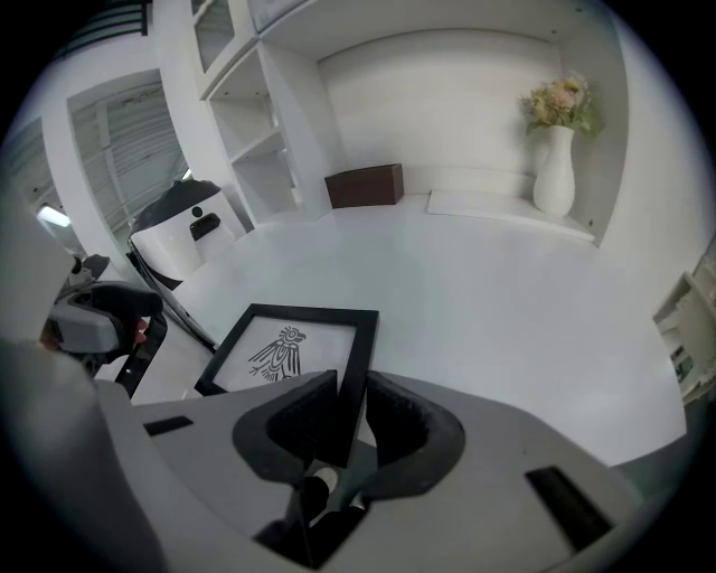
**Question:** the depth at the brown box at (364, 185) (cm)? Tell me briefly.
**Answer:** Looking through the camera, the brown box at (364, 185) is about 41.4 cm away.

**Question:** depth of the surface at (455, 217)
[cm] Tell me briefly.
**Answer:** From where the picture was taken, the surface at (455, 217) is about 30.1 cm away.

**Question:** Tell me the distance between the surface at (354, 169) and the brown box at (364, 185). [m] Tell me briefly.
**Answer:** The Euclidean distance from the surface at (354, 169) to the brown box at (364, 185) measures 0.173 m.

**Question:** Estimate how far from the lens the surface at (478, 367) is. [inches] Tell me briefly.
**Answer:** From where the picture was taken, the surface at (478, 367) is about 4.3 in away.

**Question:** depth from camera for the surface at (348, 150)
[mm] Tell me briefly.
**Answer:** From the viewpoint of this photo, the surface at (348, 150) is 478 mm away.

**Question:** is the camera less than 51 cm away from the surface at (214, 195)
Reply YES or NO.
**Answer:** NO

